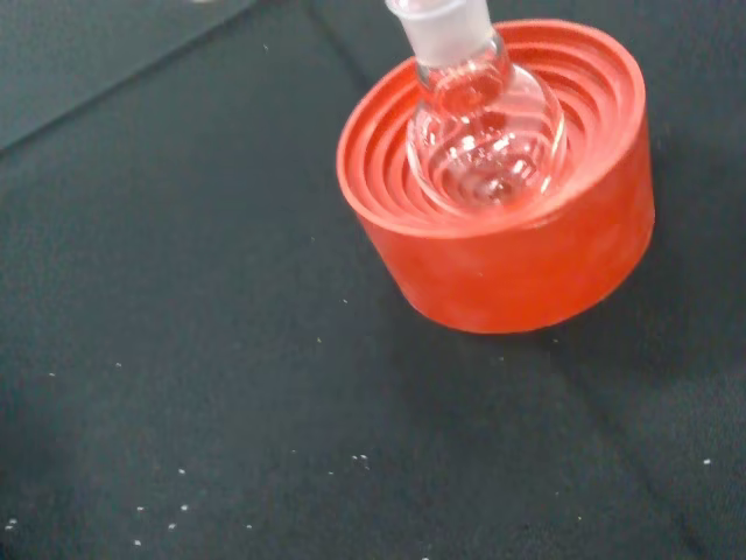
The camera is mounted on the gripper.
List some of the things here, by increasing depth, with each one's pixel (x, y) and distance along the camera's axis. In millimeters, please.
red round flask stand: [547, 263], 201 mm
clear glass flask: [484, 131], 211 mm

